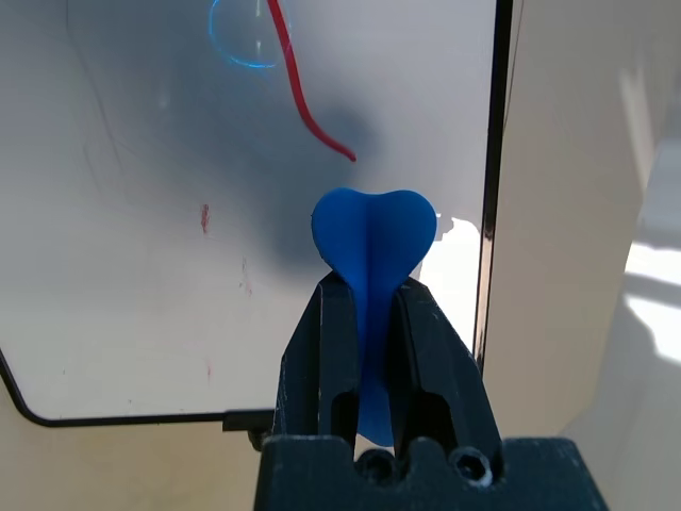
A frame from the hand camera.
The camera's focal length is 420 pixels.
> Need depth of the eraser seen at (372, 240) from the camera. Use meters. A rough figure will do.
about 0.11 m
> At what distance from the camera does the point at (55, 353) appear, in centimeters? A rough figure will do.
about 16 cm
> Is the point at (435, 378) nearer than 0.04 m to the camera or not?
no
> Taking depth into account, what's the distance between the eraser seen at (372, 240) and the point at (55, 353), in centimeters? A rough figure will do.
about 14 cm
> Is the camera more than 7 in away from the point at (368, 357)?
no
